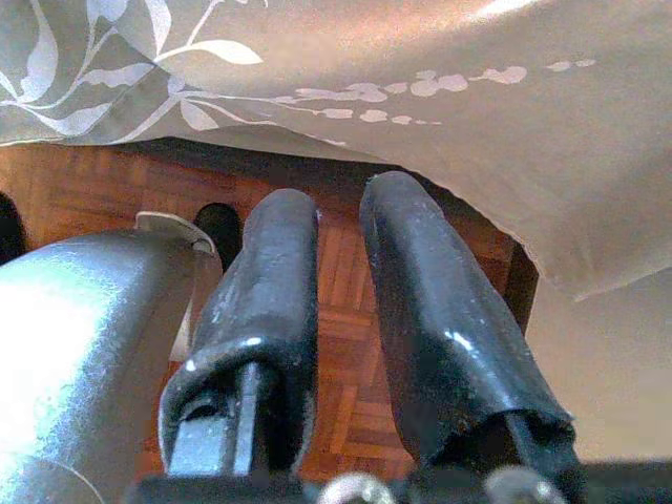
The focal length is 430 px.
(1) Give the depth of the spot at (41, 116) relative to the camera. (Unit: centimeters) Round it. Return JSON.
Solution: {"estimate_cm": 20}
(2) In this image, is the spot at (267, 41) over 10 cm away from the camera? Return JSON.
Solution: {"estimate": true}
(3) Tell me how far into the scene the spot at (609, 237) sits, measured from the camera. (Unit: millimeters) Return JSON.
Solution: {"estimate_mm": 267}
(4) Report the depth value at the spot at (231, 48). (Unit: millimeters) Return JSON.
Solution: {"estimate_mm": 176}
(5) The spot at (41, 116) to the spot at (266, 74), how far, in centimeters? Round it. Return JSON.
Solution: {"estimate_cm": 11}
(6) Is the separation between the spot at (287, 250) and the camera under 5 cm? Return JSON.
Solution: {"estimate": false}
